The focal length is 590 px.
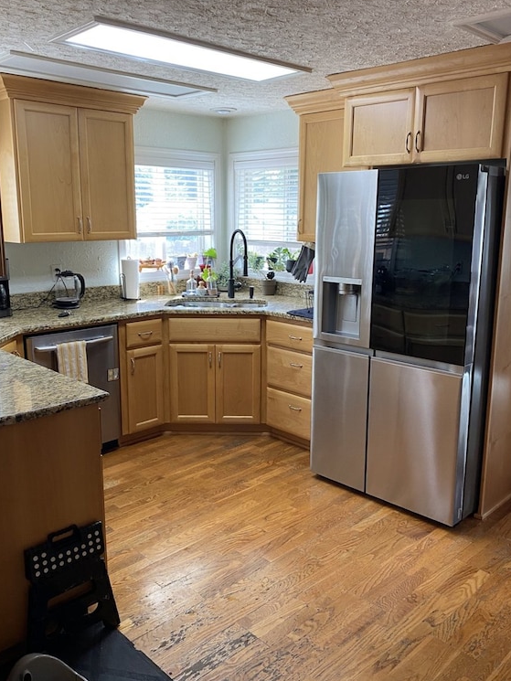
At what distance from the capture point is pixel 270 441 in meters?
4.17

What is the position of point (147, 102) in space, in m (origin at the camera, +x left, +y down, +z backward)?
(0.78, -1.72, -4.23)

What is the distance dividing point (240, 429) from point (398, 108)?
2354 millimetres

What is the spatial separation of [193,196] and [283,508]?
279 centimetres

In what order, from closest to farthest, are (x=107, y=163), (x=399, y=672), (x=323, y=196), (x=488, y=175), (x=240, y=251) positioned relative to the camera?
1. (x=399, y=672)
2. (x=488, y=175)
3. (x=323, y=196)
4. (x=107, y=163)
5. (x=240, y=251)

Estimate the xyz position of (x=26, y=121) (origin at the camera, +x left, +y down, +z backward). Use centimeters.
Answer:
(137, -131, -349)

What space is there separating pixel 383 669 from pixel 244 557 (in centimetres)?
85

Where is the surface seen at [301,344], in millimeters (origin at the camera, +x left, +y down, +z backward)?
(-297, 23, -3849)

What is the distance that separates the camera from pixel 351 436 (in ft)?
11.1

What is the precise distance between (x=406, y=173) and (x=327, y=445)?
1.59 meters

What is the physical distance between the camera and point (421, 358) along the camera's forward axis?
9.79 ft

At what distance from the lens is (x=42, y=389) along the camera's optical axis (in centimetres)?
222

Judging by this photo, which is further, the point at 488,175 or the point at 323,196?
the point at 323,196

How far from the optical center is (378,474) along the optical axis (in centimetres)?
327

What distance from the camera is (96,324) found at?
369cm

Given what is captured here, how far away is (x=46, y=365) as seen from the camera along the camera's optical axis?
137 inches

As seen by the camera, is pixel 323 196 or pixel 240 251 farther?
pixel 240 251

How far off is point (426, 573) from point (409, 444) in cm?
66

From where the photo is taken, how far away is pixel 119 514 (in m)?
3.14

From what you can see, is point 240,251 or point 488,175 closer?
point 488,175

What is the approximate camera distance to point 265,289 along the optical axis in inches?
185

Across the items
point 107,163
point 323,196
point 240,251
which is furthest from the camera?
point 240,251

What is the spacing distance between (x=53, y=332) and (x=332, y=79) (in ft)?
7.12
